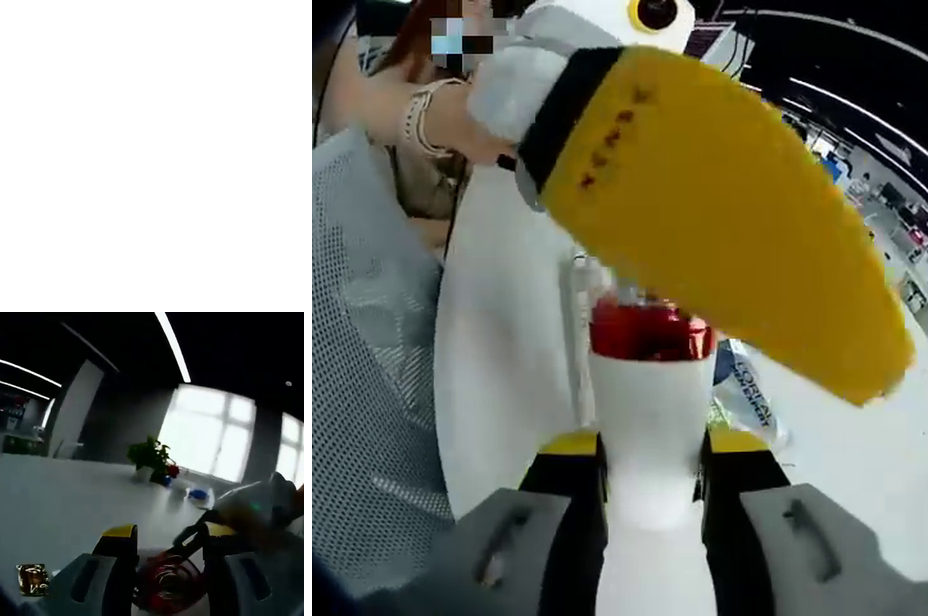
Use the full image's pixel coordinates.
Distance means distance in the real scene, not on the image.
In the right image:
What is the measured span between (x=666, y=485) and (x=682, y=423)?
0.026 meters

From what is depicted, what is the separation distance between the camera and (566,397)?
0.586ft

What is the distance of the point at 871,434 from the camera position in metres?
0.190

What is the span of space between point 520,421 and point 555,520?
0.404 ft

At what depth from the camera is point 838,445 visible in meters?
0.179

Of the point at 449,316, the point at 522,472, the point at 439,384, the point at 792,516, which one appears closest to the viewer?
the point at 792,516

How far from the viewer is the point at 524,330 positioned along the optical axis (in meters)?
0.207

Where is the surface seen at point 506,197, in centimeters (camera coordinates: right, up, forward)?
(-16.1, 15.1, 33.0)

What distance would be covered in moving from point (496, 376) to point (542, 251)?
0.474 ft

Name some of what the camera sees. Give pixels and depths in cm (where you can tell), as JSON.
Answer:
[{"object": "red collar", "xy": [650, 331]}, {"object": "white bottle", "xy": [649, 424], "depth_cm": 7.9}, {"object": "white worktop", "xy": [504, 346], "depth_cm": 19.3}]

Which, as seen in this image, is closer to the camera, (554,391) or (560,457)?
(560,457)

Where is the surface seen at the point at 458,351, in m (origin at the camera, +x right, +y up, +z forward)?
(-0.125, -0.032, 0.180)

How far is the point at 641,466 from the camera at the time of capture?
3.19 inches

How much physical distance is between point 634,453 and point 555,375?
11.8 cm

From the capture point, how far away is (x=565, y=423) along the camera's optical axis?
6.55 inches

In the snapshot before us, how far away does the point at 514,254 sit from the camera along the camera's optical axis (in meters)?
0.260

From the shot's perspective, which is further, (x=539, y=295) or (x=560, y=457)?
(x=539, y=295)

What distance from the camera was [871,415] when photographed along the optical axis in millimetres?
209
